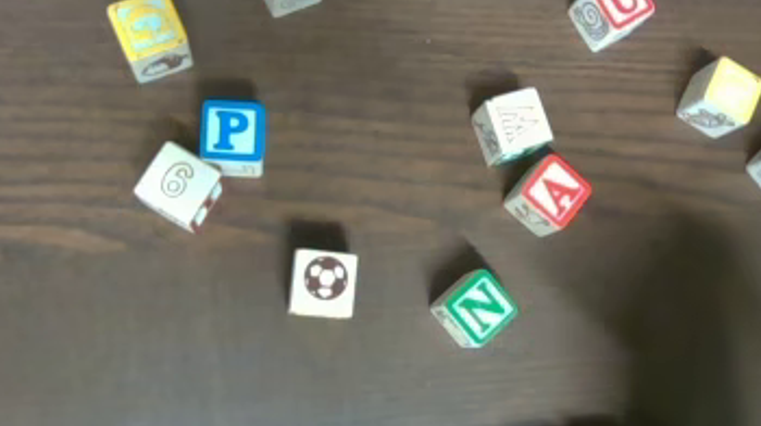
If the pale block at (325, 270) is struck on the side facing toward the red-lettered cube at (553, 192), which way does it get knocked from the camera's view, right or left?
Left.
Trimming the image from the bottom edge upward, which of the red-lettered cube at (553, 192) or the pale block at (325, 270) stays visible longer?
The red-lettered cube.
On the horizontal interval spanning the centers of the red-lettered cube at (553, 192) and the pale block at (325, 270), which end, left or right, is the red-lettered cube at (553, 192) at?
Right.
